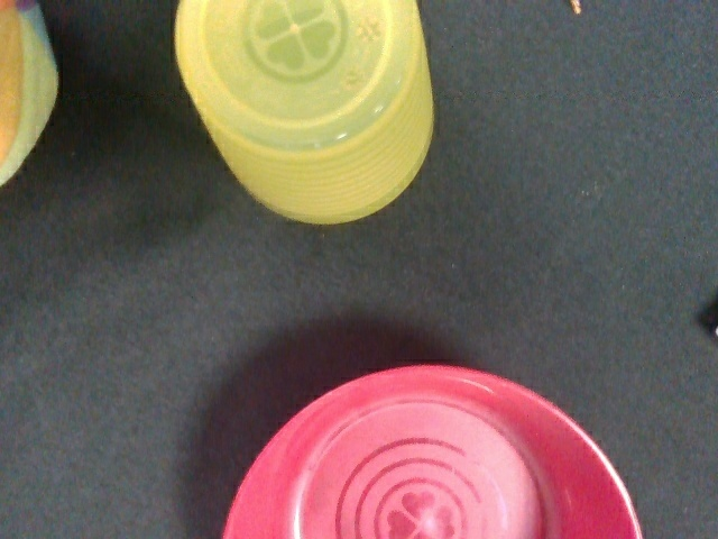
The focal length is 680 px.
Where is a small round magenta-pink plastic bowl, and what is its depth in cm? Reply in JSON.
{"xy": [431, 459], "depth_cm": 22.9}
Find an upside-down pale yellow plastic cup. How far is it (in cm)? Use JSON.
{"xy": [309, 102], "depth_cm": 15.3}
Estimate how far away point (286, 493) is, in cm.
22.2
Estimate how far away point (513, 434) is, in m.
0.23
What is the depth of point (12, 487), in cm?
23.5
